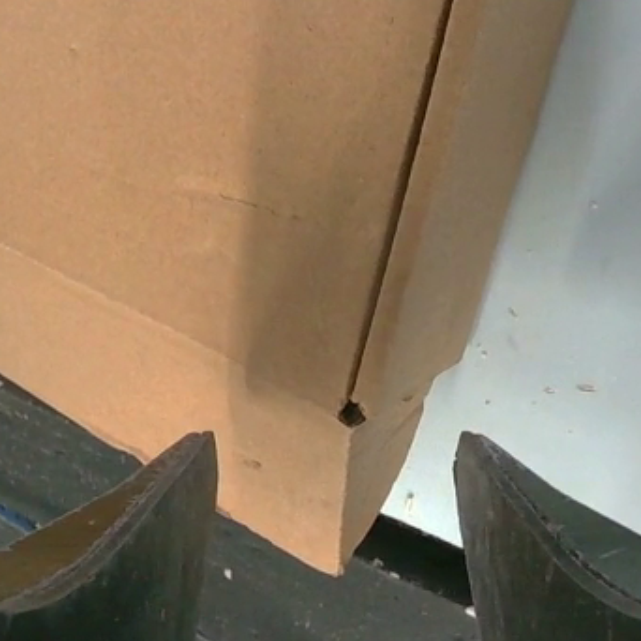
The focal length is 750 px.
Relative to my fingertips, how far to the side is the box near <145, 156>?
41 mm to the left.

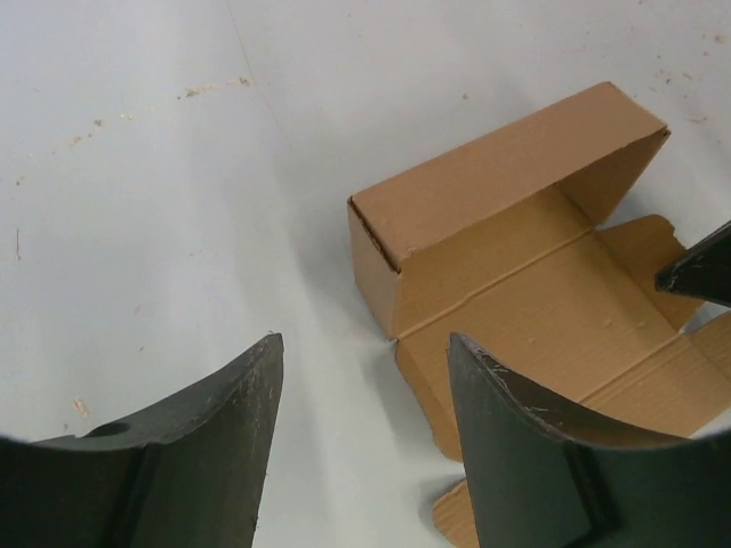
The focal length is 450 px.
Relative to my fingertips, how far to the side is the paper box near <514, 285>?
104 mm to the right.

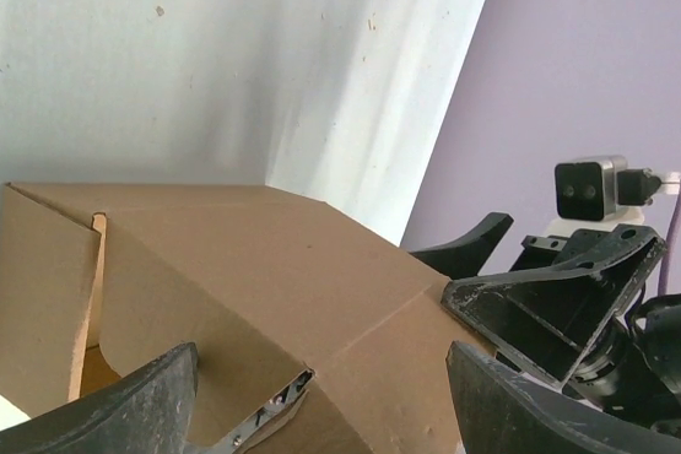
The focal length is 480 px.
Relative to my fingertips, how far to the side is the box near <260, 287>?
18 mm to the left.

